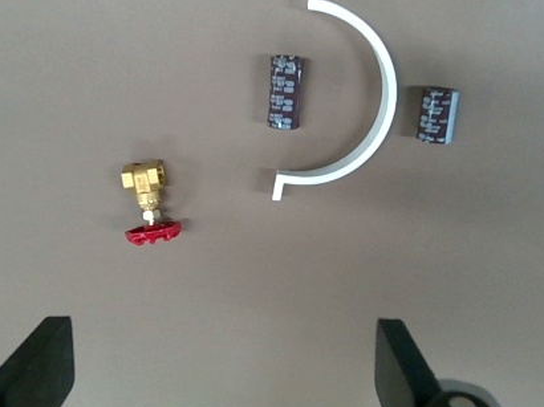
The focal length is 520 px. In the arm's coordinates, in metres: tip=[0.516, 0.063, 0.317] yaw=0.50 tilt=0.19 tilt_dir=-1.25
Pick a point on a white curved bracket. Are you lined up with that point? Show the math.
White curved bracket: pixel (389, 90)
Spot straight below the gripper: (256, 125)
Gap right in the picture ≈ 0.115 m
Gap up in the picture ≈ 0.035 m
Picture right, in the arm's axes = (cos(yaw), sin(yaw)) = (cos(0.50), sin(0.50)) = (0.878, 0.479)
Picture up, in the arm's axes = (-sin(yaw), cos(yaw)) = (-0.479, 0.878)
Move = gap right × picture right + gap up × picture up = 0.115 × (0.878, 0.479) + 0.035 × (-0.479, 0.878) = (0.084, 0.086) m
New position = tip + move = (0.516, 0.063) + (0.084, 0.086) = (0.600, 0.149) m
Distance to move = √(0.084² + 0.086²) = 0.120 m
Lined up (within 0.02 m)? 0.120 ≥ 0.02, so no
